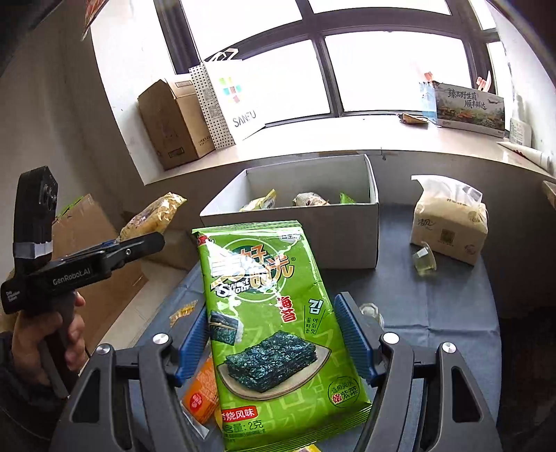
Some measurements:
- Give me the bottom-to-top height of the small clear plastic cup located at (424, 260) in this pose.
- Approx. 4 centimeters
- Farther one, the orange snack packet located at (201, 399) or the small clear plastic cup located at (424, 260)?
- The small clear plastic cup
